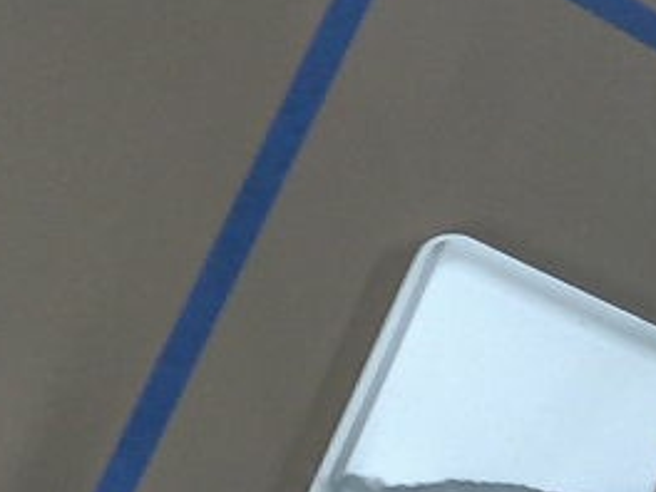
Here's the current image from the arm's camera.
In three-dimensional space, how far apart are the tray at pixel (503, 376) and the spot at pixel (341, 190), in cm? 7.2 cm.
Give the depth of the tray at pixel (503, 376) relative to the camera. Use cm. 33.3 cm.
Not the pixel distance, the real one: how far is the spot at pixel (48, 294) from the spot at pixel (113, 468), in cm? 5.1 cm.
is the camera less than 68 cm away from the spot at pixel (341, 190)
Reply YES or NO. YES.
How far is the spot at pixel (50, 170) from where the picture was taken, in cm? 31.1 cm.
